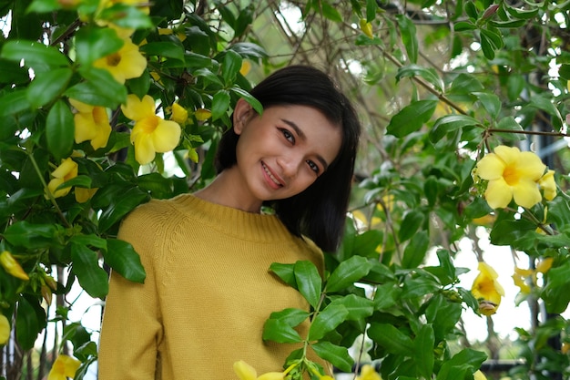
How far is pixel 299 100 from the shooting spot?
1.35 meters

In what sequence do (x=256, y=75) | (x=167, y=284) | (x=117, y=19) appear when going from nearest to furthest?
(x=117, y=19) < (x=167, y=284) < (x=256, y=75)

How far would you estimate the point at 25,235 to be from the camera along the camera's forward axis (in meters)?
0.94

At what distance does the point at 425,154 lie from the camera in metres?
2.05

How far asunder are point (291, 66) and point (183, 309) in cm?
54

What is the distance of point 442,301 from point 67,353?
35.0 inches

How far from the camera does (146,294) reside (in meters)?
1.24

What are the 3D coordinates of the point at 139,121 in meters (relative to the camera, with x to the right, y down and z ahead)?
(-0.22, -0.10, 1.08)

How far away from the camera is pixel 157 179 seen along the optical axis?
1303 mm

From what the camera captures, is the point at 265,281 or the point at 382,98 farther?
the point at 382,98

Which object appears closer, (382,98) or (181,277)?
(181,277)

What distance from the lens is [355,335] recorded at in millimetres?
1421

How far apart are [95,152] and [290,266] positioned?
0.40m

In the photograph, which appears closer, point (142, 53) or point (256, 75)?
point (142, 53)

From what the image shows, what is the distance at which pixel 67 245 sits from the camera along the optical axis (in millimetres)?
1058

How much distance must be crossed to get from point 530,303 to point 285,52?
1.03 metres

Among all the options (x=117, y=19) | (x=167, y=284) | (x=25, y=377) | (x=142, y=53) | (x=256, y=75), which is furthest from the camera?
(x=256, y=75)

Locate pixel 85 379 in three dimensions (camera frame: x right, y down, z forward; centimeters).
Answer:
(-45, 43, 164)

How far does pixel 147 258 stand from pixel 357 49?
110 centimetres

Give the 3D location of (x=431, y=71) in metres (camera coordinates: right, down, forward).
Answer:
(0.28, -0.23, 1.38)

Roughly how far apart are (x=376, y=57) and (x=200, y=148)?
22.3 inches

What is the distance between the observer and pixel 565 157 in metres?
2.01

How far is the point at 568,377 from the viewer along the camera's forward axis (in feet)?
5.87
